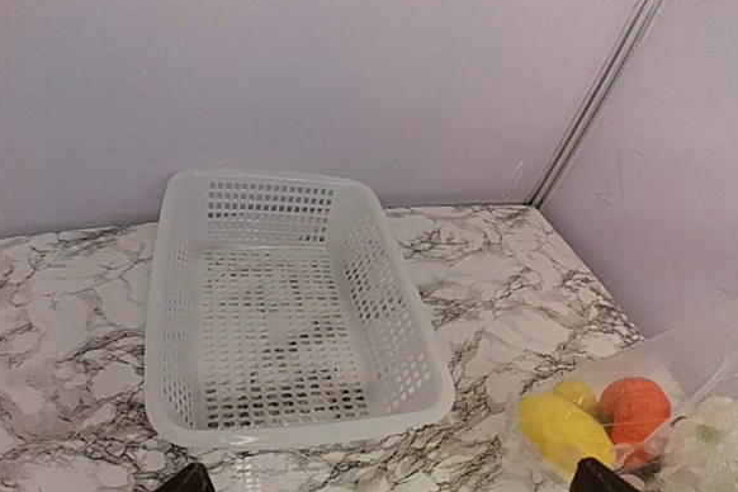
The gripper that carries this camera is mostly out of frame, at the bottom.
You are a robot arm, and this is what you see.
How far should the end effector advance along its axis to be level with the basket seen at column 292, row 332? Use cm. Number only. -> 34.8
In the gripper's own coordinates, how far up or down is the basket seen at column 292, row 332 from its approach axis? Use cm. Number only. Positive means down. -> +18.4
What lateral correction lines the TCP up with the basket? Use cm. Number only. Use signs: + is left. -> +11.4
